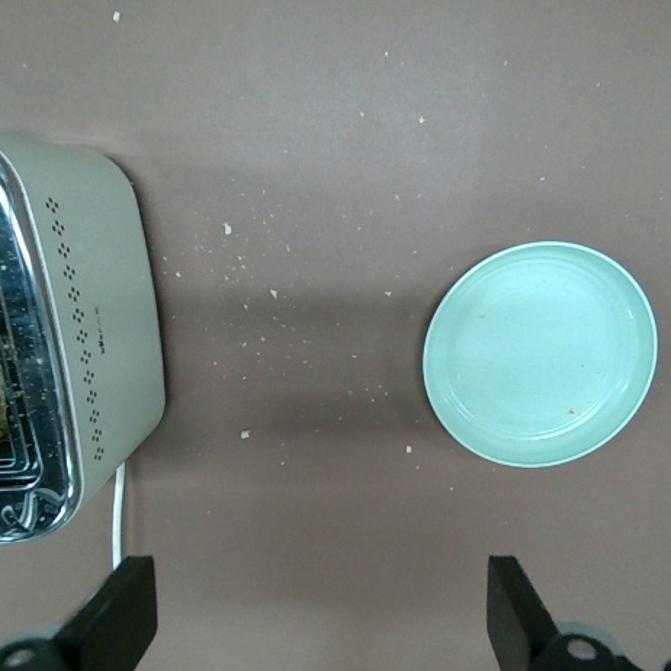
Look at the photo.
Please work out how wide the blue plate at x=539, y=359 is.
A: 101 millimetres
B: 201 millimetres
B
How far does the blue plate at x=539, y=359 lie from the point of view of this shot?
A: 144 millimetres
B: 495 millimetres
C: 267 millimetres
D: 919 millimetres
B
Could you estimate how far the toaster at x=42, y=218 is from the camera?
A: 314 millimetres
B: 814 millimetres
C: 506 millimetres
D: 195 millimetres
A
